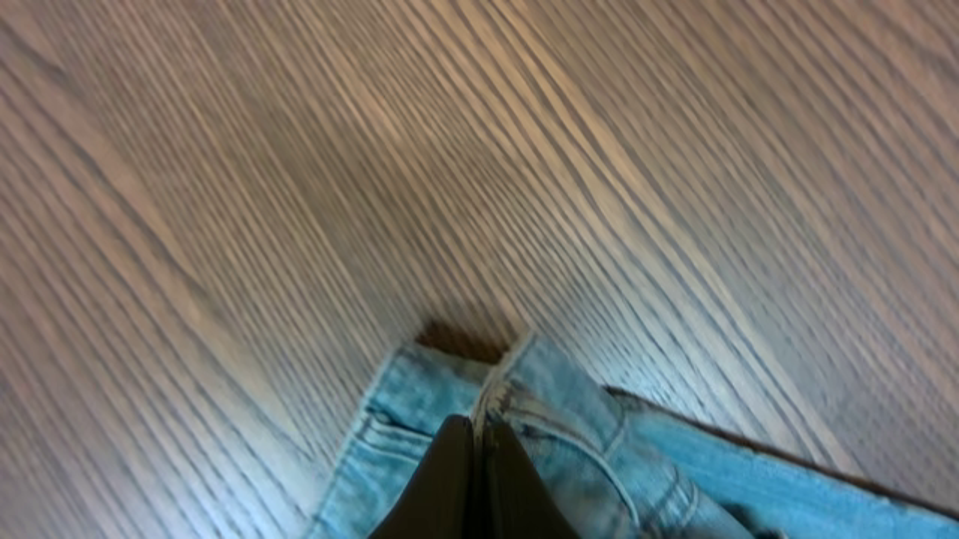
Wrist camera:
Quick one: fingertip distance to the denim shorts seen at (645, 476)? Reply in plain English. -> The straight-line distance between the gripper tips and the denim shorts seen at (645, 476) is 10.7 centimetres.
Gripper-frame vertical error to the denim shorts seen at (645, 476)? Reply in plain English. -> The up/down offset of the denim shorts seen at (645, 476) from the tool axis, in the tool frame, is 7.1 centimetres down.
